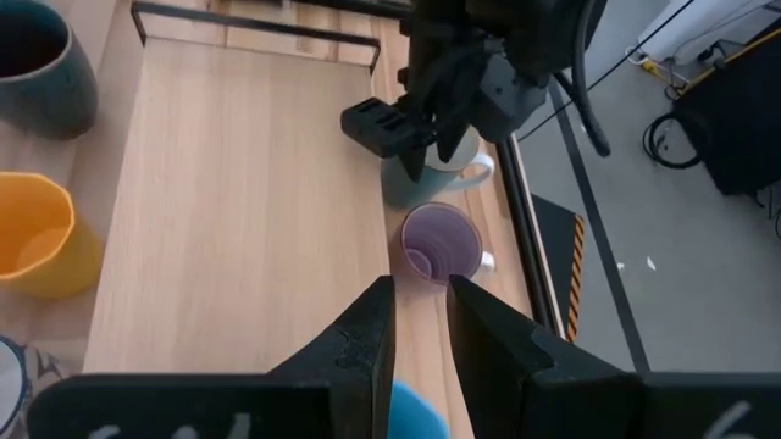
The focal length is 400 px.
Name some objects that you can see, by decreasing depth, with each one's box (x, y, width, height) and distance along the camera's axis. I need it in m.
black metal rack: [131, 0, 432, 335], 0.550 m
purple mug: [390, 202, 105, 83], 0.451 m
yellow cup: [0, 172, 103, 126], 0.373 m
dark teal cup: [0, 0, 98, 140], 0.345 m
wooden board: [84, 39, 304, 333], 0.295 m

